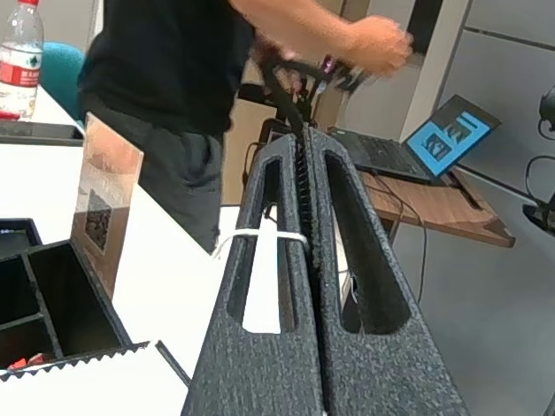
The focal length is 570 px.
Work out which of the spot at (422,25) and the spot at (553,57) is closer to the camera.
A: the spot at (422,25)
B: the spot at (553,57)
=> B
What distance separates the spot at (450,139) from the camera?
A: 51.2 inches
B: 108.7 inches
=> A
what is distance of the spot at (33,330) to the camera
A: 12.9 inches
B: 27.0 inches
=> A
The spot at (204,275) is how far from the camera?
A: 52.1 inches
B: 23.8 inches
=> B
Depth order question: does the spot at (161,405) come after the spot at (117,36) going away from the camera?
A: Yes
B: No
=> B
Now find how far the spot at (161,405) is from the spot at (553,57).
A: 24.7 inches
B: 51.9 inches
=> B
